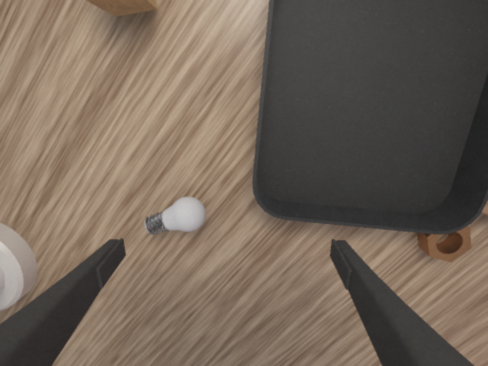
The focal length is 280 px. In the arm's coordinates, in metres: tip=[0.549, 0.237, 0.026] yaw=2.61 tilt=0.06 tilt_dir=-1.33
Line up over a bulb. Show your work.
Bulb: at (177, 217)
Going straight down, the gripper lands at: (239, 190)
Gap right in the picture ≈ -0.046 m
Gap up in the picture ≈ -0.014 m
Picture right, in the arm's axes = (cos(yaw), sin(yaw)) = (cos(2.61), sin(2.61)) = (-0.862, 0.507)
Picture up, in the arm's axes = (-sin(yaw), cos(yaw)) = (-0.507, -0.862)
Move = gap right × picture right + gap up × picture up = -0.046 × (-0.862, 0.507) + (-0.014) × (-0.507, -0.862) = (0.047, -0.011) m
Goal = tip + move = (0.549, 0.237) + (0.047, -0.011) = (0.596, 0.226) m
Length of the move = √(0.047² + (-0.011)²) = 0.048 m
Already lined up (within 0.02 m)? 0.048 ≥ 0.02, so no
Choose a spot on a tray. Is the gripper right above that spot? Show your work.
Tray: at (375, 113)
Going straight down, the gripper lands at: (239, 190)
Gap right in the picture ≈ 0.103 m
Gap up in the picture ≈ 0.063 m
Picture right, in the arm's axes = (cos(yaw), sin(yaw)) = (cos(2.61), sin(2.61)) = (-0.862, 0.507)
Picture up, in the arm's axes = (-sin(yaw), cos(yaw)) = (-0.507, -0.862)
Move = gap right × picture right + gap up × picture up = 0.103 × (-0.862, 0.507) + 0.063 × (-0.507, -0.862) = (-0.121, -0.002) m
Goal = tip + move = (0.549, 0.237) + (-0.121, -0.002) = (0.428, 0.235) m
Length of the move = √((-0.121)² + (-0.002)²) = 0.121 m
Lined up (within 0.02 m)? 0.121 ≥ 0.02, so no
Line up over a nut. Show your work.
Nut: at (447, 246)
Going straight down, the gripper lands at: (239, 190)
Gap right in the picture ≈ 0.176 m
Gap up in the picture ≈ -0.044 m
Picture right, in the arm's axes = (cos(yaw), sin(yaw)) = (cos(2.61), sin(2.61)) = (-0.862, 0.507)
Picture up, in the arm's axes = (-sin(yaw), cos(yaw)) = (-0.507, -0.862)
Move = gap right × picture right + gap up × picture up = 0.176 × (-0.862, 0.507) + (-0.044) × (-0.507, -0.862) = (-0.129, 0.127) m
Goal = tip + move = (0.549, 0.237) + (-0.129, 0.127) = (0.420, 0.364) m
Length of the move = √((-0.129)² + 0.127²) = 0.181 m
Already lined up (within 0.02 m)? 0.181 ≥ 0.02, so no
